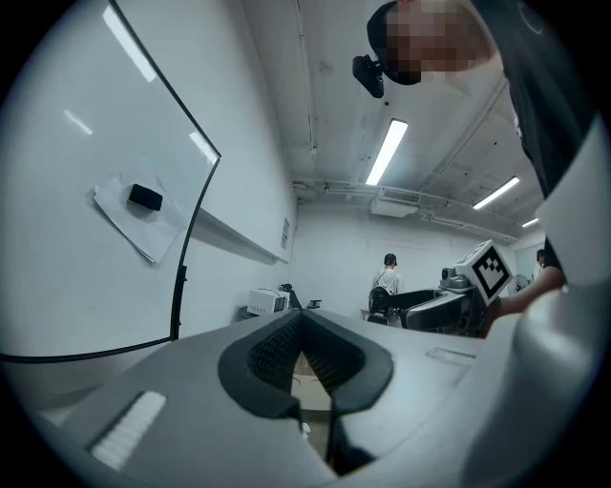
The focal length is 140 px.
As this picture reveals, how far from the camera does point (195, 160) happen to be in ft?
1.561

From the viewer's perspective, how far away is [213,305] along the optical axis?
1.084 meters

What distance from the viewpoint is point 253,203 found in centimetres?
138.6

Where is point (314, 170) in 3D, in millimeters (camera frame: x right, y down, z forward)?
(214, -1469, 2721)

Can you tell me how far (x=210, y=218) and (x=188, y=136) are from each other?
1.978 feet

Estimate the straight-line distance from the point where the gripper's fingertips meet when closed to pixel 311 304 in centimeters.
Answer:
311.9

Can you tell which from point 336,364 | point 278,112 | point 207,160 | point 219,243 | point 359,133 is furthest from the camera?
point 359,133

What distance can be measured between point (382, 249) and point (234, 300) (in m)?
3.192

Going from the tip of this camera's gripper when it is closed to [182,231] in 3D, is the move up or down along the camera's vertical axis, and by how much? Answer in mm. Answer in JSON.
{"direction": "up", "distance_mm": 100}

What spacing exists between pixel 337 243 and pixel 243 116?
114.56 inches

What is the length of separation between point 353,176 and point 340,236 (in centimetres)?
138.0

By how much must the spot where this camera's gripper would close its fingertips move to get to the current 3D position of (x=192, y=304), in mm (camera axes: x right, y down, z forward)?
(-824, 403, 739)

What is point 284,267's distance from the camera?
3.064m

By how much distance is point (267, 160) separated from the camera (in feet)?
5.145

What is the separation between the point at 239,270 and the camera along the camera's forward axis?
1505 mm

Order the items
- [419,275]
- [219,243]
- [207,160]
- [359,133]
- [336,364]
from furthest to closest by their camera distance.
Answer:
[419,275] > [359,133] > [219,243] > [207,160] > [336,364]

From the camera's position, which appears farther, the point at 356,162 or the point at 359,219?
the point at 359,219

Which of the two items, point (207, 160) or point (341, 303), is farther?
point (341, 303)

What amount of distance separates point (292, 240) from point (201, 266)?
244.8 cm

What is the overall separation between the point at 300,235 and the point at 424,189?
10.242 feet

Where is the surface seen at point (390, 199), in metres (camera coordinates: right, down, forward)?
(1.830, -0.905, 2.693)

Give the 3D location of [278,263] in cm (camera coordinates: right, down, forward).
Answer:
(-51.2, 42.2, 282.1)

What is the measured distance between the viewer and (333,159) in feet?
7.935

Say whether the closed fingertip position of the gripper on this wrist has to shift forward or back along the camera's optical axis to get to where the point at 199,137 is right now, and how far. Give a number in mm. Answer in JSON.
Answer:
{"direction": "forward", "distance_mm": 348}

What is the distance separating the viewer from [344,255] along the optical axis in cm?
321.3

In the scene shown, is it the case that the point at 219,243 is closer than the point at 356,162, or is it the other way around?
the point at 219,243

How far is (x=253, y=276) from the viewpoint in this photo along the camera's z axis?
1.864m
